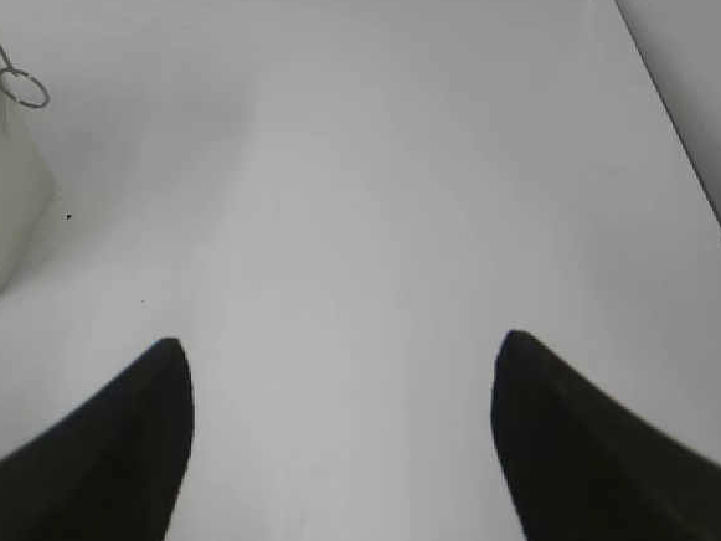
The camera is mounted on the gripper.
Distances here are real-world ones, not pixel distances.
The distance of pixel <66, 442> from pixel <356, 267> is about thirty-one centimetres.
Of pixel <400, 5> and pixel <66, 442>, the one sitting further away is pixel <400, 5>.
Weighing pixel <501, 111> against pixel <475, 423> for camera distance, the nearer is pixel <475, 423>.
